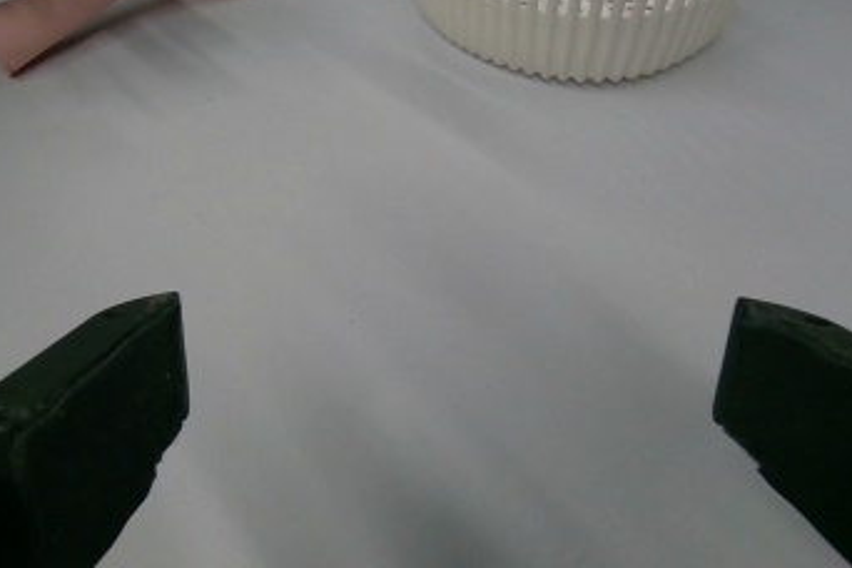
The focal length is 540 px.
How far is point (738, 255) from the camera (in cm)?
17.1
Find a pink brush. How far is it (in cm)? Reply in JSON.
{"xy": [28, 23], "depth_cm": 27.4}
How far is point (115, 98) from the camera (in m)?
0.262
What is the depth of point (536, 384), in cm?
15.3
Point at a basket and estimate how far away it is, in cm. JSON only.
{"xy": [561, 28], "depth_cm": 21.0}
